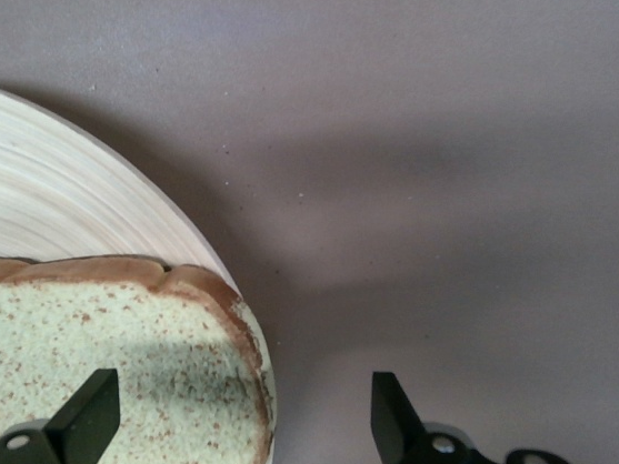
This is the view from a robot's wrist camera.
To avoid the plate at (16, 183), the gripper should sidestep right.
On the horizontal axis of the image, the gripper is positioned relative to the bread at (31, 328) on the right.
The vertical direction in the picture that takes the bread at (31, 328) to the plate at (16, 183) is up.
